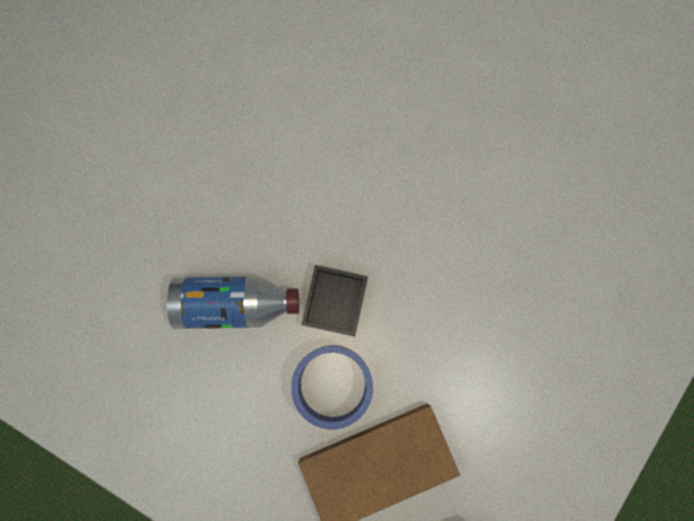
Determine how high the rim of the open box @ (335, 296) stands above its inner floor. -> approx. 24 millimeters
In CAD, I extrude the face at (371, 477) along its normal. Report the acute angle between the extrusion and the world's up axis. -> approx. 0°
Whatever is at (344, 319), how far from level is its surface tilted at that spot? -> approx. 0°
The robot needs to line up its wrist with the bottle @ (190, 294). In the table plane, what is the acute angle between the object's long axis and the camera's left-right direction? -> approx. 1°
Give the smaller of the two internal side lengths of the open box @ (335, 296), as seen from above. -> approx. 55 millimeters
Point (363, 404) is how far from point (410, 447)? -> approx. 75 millimeters
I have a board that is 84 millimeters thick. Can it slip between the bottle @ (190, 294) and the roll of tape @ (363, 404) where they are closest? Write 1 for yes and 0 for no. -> 0
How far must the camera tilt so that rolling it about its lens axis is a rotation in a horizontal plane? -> approx. 7°
